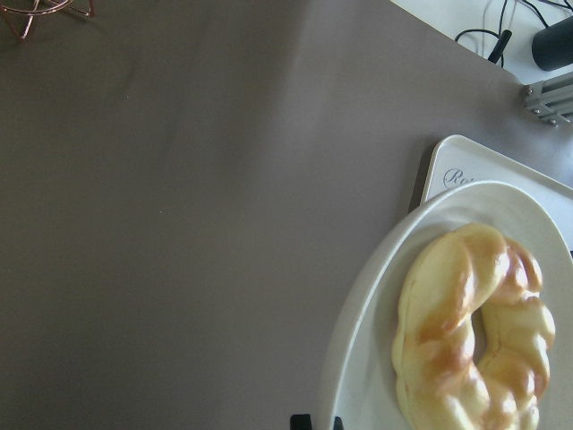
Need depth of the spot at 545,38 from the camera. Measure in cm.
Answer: around 68.2 cm
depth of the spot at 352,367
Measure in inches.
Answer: around 6.9 in
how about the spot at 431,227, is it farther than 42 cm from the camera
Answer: no
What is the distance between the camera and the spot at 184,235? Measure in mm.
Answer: around 392 mm
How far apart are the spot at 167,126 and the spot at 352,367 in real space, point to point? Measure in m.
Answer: around 0.294 m
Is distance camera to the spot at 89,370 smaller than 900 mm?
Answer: yes
